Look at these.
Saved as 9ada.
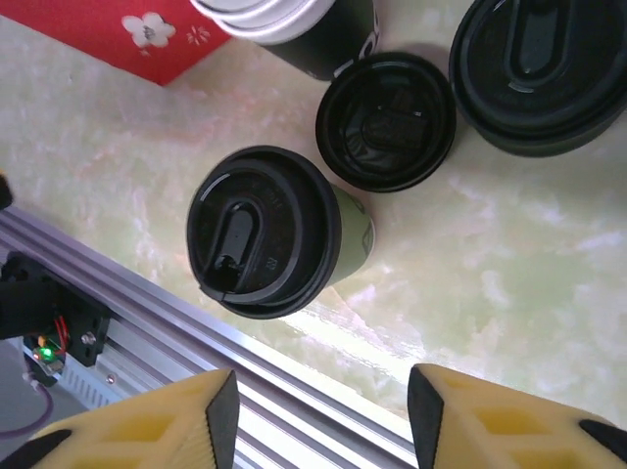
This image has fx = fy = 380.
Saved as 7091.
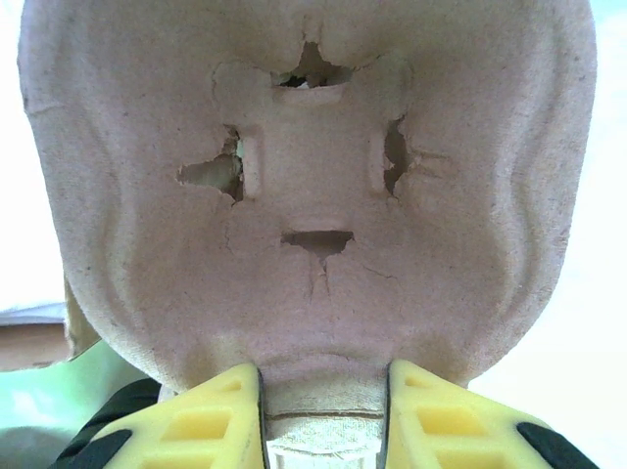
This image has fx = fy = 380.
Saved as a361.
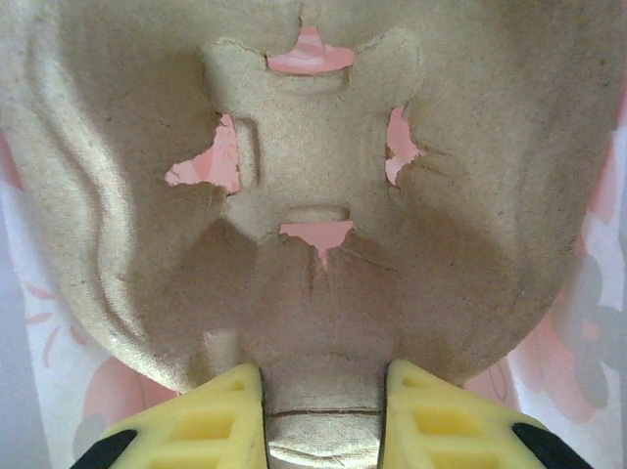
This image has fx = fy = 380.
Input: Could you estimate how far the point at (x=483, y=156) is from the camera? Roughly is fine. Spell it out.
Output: eight centimetres
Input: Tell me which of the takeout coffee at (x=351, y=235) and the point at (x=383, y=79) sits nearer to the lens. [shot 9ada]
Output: the takeout coffee at (x=351, y=235)
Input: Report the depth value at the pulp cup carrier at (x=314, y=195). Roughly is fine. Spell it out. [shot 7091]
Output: eleven centimetres
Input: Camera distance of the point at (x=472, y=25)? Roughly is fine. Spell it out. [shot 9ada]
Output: nineteen centimetres
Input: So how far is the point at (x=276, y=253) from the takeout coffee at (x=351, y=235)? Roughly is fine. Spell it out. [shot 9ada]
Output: five centimetres
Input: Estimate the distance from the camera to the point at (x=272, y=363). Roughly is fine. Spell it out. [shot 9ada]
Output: thirty-two centimetres
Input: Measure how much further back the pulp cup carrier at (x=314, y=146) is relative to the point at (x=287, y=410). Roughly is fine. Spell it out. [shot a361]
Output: two centimetres
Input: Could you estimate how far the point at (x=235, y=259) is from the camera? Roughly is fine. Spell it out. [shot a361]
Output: eleven centimetres
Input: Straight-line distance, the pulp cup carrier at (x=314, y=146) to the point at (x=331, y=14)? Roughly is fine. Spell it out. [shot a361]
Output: three centimetres
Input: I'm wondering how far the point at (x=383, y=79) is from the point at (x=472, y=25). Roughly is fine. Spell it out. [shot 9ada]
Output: seven centimetres
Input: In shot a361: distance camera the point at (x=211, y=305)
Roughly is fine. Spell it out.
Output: nine centimetres
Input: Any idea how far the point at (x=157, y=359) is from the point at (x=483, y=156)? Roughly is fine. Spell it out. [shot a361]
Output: eight centimetres
